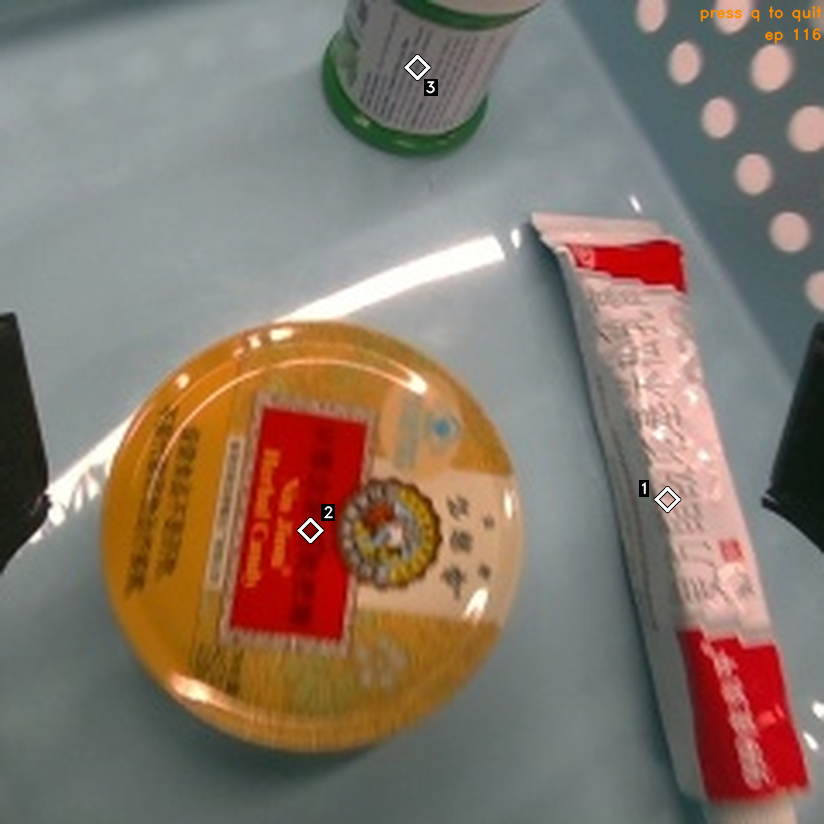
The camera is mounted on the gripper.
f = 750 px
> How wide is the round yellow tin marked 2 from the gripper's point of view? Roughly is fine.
7 centimetres, roughly.
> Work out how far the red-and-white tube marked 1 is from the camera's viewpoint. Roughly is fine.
The camera is 14 centimetres from the red-and-white tube marked 1.
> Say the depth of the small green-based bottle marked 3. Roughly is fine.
Approximately 15 centimetres.
